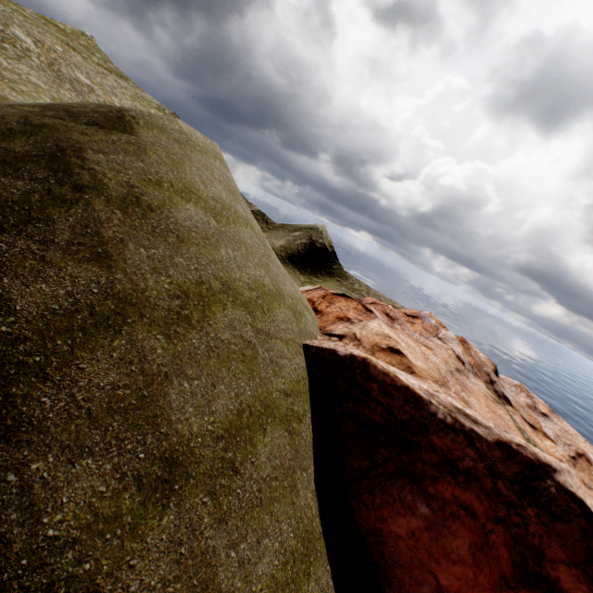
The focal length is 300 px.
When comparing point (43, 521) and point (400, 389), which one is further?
point (400, 389)

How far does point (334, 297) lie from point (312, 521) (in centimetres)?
1073

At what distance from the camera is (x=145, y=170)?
899cm

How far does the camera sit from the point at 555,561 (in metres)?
9.52

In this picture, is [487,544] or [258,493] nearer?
[258,493]

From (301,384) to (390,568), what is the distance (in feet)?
21.5

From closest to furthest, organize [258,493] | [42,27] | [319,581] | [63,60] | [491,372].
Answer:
[258,493] → [319,581] → [491,372] → [63,60] → [42,27]

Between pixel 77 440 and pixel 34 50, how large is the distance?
121ft

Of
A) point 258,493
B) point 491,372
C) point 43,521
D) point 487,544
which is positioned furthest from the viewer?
point 491,372

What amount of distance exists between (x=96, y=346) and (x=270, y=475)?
17.6 ft

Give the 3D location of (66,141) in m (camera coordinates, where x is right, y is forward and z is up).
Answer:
(-6.39, 8.23, 4.31)

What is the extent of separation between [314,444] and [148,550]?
5.54m

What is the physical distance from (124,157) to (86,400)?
23.0ft

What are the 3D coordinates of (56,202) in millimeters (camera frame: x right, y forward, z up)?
(-5658, 7004, 2222)

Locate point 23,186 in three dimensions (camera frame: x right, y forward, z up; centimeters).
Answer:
(-643, 699, 259)

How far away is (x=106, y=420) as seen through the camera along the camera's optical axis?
570cm

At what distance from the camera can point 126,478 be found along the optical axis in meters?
5.61

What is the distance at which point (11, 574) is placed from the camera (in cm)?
434

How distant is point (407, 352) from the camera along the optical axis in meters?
14.0

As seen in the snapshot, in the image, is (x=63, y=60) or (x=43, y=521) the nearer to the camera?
(x=43, y=521)

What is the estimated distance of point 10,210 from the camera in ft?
21.2

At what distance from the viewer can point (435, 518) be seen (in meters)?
9.88

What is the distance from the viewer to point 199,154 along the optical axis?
38.4 feet
